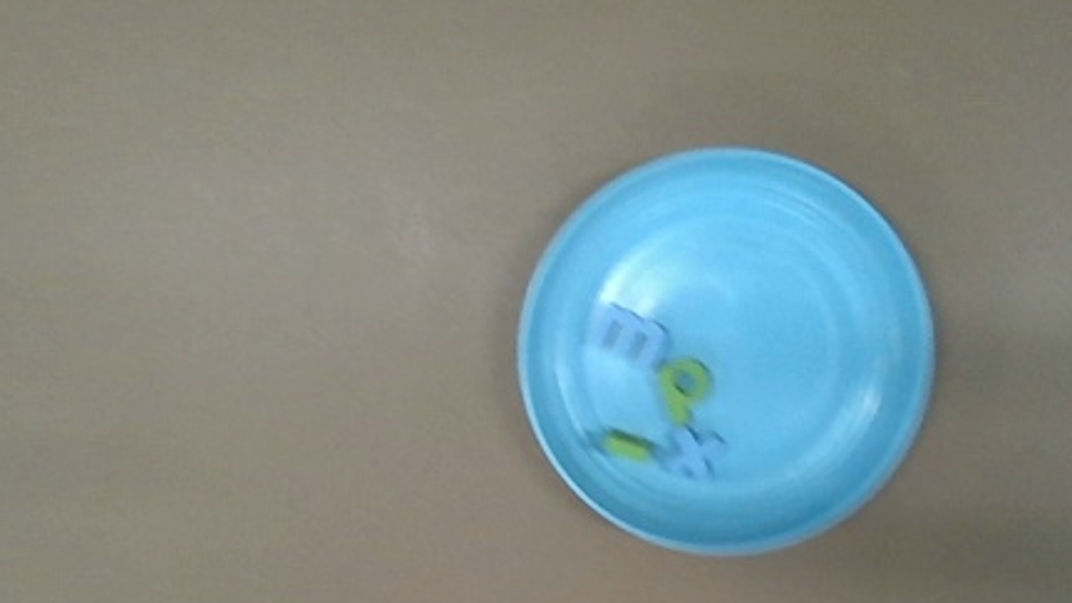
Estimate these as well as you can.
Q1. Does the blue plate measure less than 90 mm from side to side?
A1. no

